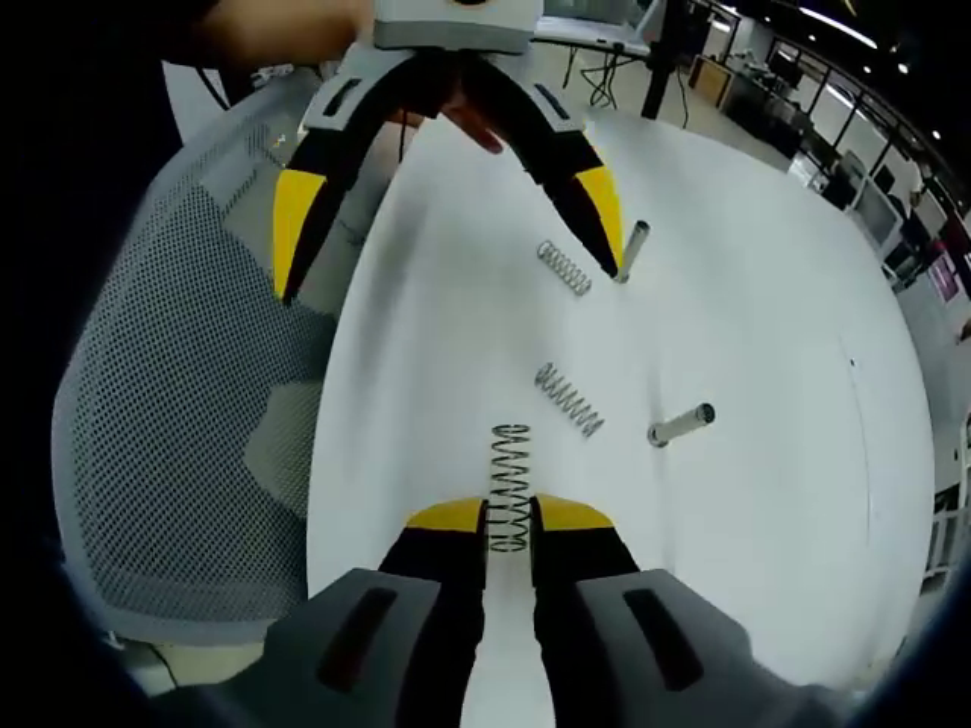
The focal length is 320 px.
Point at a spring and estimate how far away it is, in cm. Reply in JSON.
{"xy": [551, 379], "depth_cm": 20.4}
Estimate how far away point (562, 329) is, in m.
0.223
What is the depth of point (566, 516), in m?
0.089
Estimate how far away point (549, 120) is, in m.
0.115
